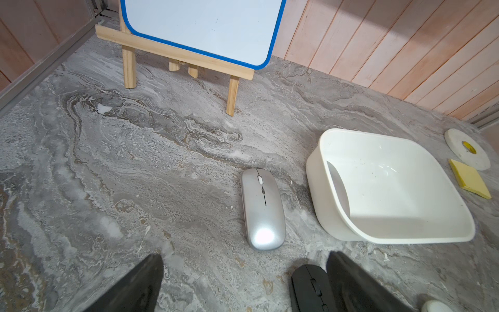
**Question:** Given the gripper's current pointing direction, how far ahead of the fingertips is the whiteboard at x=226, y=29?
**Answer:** Around 233 mm forward.

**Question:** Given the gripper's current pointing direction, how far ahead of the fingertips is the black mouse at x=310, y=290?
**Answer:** Around 53 mm forward.

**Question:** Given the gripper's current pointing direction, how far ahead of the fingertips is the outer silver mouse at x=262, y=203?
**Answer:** Around 123 mm forward.

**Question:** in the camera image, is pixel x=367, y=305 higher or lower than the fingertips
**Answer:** Pixel x=367, y=305 is lower in the camera image.

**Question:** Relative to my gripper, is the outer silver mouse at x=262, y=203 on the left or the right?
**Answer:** Right, as far as I can tell.

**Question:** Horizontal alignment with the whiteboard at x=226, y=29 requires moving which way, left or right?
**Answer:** Left!

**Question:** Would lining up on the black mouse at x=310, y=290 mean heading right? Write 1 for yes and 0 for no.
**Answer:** 1

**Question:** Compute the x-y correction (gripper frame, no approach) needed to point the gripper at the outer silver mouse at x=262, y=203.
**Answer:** The gripper should go 23 mm right and 67 mm down.

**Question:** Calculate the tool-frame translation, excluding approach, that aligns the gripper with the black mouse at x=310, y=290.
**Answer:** The in-plane displacement from the gripper axis to the black mouse at x=310, y=290 amounts to 76 mm right and 129 mm down.

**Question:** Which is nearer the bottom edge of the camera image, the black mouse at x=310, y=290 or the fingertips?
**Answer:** The black mouse at x=310, y=290 is nearer the bottom of the camera image than the fingertips.

